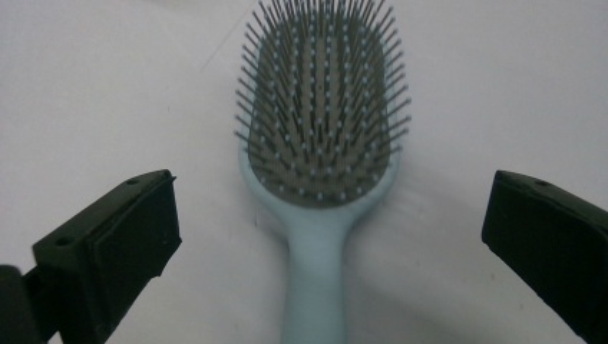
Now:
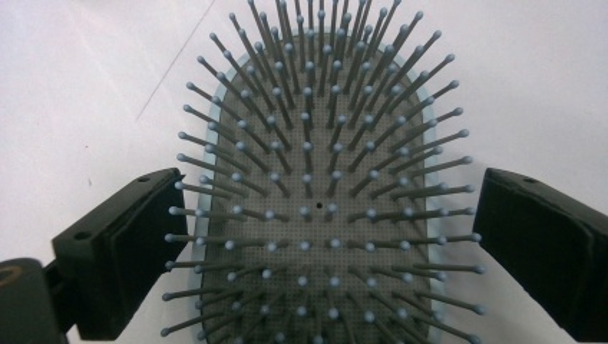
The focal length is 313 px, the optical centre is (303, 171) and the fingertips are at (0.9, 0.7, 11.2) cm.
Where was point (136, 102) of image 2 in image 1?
[201, 62]
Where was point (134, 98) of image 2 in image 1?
[199, 60]
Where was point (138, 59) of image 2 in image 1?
[202, 38]
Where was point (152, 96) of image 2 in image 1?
[211, 59]
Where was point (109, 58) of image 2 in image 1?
[183, 38]
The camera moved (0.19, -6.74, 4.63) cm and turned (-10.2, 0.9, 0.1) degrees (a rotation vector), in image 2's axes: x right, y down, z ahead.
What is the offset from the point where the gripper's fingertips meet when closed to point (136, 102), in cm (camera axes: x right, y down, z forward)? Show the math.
In image 1: (201, 62)
Lens distortion: small
Without the rotation = (201, 62) rotated by (10.2, -0.9, -0.1) degrees = (186, -6)
Shift in y = -6 - 102 = -108 px
Pixels from centre = -6 - 171 = -177 px
Depth = (focal length · move down - pixels from centre · move ahead) / shift = (313 · (-6.74) - (-177) · 4.63) / (-108) = (-2109.62 - (-819.51)) / (-108) = -1290.11 / (-108) = 11.9 cm
Right of the camera = (x - centre x) · depth / focal length = (136 - 303) · 11.9 / 313 = -6.3 cm
Down from the camera = (y - centre y) · depth / focal length = (102 - 171) · 11.9 / 313 = -2.6 cm
Offset = (right, down, depth) - fingertips = (-6.3, -2.6, 11.9) - (0.9, 0.7, 11.2) = (-7.2, -3.3, 0.7) cm
Is that point where the fingertips would close? no
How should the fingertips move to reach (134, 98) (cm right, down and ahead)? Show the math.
In image 1: (199, 60)
Lens distortion: small
Without the rotation = (199, 60) rotated by (10.2, -0.9, -0.1) degrees = (184, -8)
Shift in y = -8 - 98 = -106 px
Pixels from centre = -8 - 171 = -179 px
Depth = (focal length · move down - pixels from centre · move ahead) / shift = (313 · (-6.74) - (-179) · 4.63) / (-106) = (-2109.62 - (-828.77)) / (-106) = -1280.85 / (-106) = 12.1 cm
Right of the camera = (x - centre x) · depth / focal length = (134 - 303) · 12.1 / 313 = -6.5 cm
Down from the camera = (y - centre y) · depth / focal length = (98 - 171) · 12.1 / 313 = -2.8 cm
Offset = (right, down, depth) - fingertips = (-6.5, -2.8, 12.1) - (0.9, 0.7, 11.2) = (-7.4, -3.5, 0.9) cm
Is that point where the fingertips would close? no
